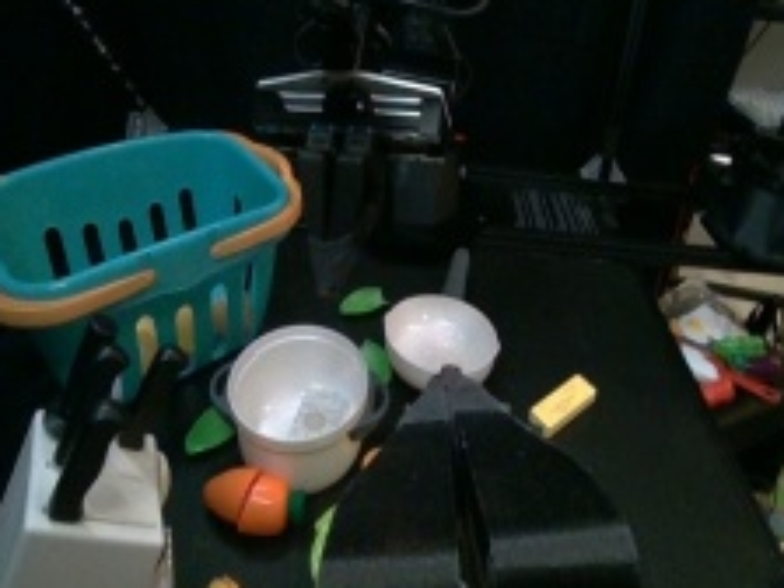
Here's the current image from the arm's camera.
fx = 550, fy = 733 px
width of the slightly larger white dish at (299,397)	11.4 centimetres
